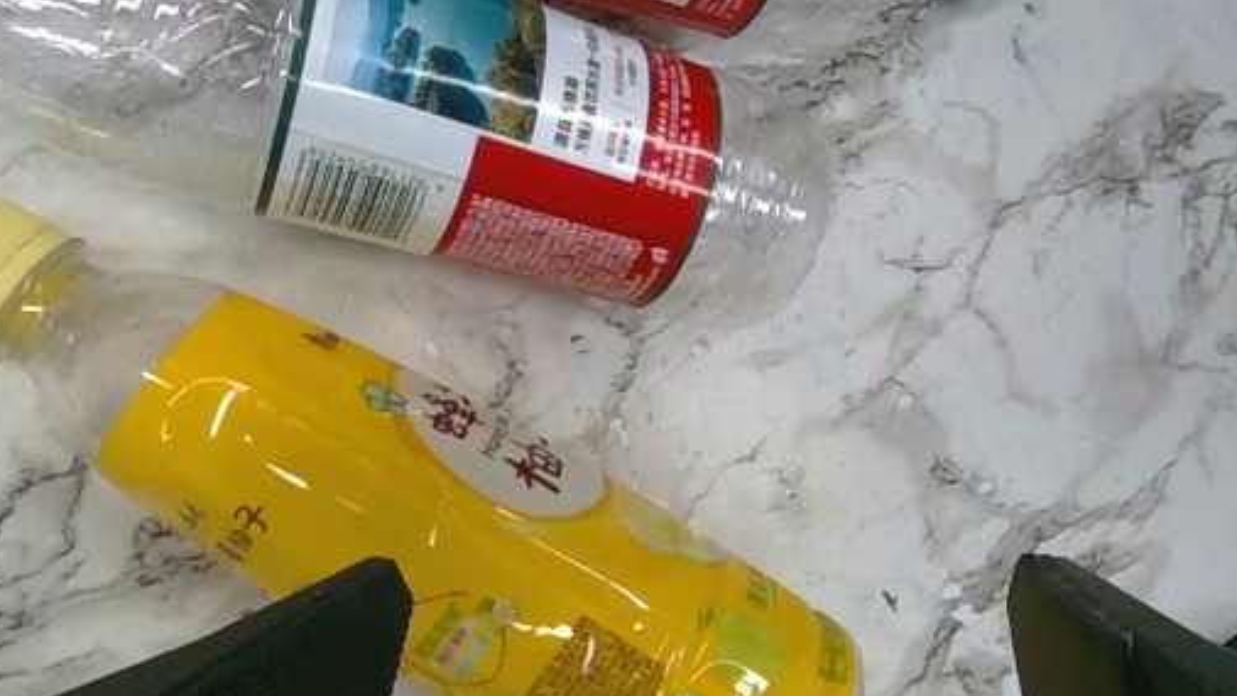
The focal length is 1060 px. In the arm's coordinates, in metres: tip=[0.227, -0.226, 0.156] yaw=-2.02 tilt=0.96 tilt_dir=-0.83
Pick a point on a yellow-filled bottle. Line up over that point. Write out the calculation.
Yellow-filled bottle: at (606, 638)
Where the gripper would land: (524, 527)
Offset right in the picture ≈ 0.017 m
Offset up in the picture ≈ -0.024 m
Picture right, in the arm's axes = (cos(yaw), sin(yaw)) = (cos(-2.02), sin(-2.02)) = (-0.434, -0.901)
Picture up, in the arm's axes = (-sin(yaw), cos(yaw)) = (0.901, -0.434)
Move = offset right · picture right + offset up · picture up = 0.017 · (-0.434, -0.901) + (-0.024) · (0.901, -0.434) = (-0.029, -0.005) m
New position = tip + move = (0.227, -0.226) + (-0.029, -0.005) = (0.198, -0.231) m
Distance to move = √((-0.029)² + (-0.005)²) = 0.029 m
Already lined up (within 0.02 m)? 0.029 ≥ 0.02, so no
